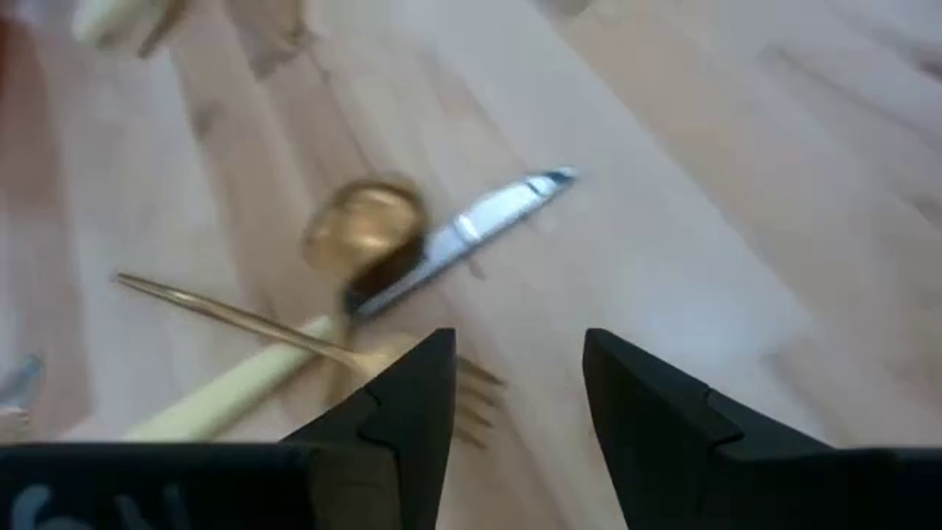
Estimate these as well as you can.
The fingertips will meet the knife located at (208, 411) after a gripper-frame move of 12 centimeters to the left, 7 centimeters down and 6 centimeters forward.
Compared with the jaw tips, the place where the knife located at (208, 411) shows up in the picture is lower.
